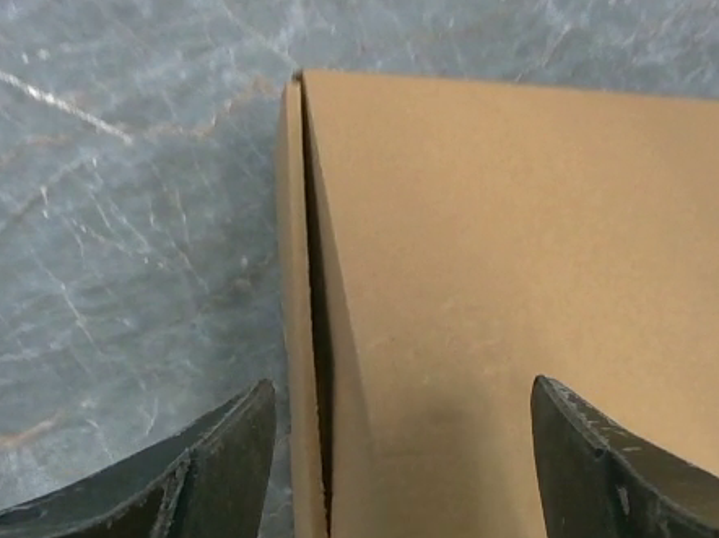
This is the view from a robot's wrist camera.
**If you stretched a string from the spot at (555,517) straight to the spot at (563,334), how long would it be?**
roughly 7.4 cm

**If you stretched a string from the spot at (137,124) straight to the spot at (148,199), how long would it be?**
roughly 3.4 cm

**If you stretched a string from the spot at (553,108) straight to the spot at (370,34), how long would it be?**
roughly 11.3 cm

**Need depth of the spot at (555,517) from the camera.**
roughly 12.0 cm

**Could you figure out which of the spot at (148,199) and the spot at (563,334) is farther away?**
the spot at (148,199)

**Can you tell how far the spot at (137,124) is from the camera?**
roughly 27.9 cm

